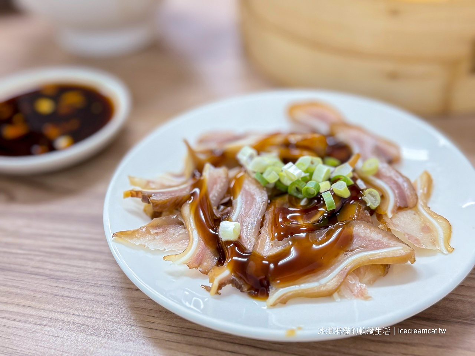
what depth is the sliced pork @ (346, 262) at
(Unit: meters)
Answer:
Approximately 0.272 m.
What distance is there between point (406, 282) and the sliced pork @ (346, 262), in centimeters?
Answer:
My estimate is 2.8 cm.
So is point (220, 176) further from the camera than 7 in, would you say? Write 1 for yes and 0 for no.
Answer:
1
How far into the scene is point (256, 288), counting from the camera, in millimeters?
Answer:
It's roughly 272 mm from the lens.
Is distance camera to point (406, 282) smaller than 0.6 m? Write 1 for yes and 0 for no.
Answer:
1
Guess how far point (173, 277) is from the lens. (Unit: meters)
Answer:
0.279 m or so.
